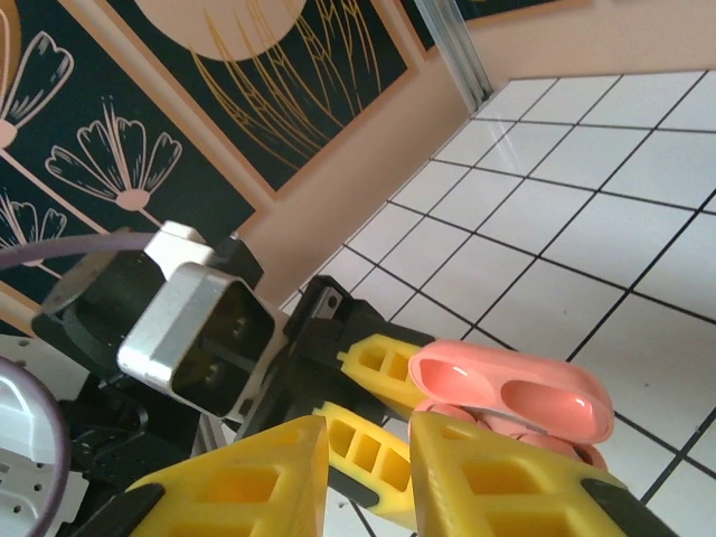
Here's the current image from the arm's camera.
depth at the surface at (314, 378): 0.183 metres.
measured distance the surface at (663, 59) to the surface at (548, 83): 0.165 metres.
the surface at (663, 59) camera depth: 0.527 metres.
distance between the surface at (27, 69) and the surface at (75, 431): 0.486 metres.
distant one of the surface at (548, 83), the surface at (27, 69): The surface at (548, 83).
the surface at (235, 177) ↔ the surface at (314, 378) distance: 0.551 metres.
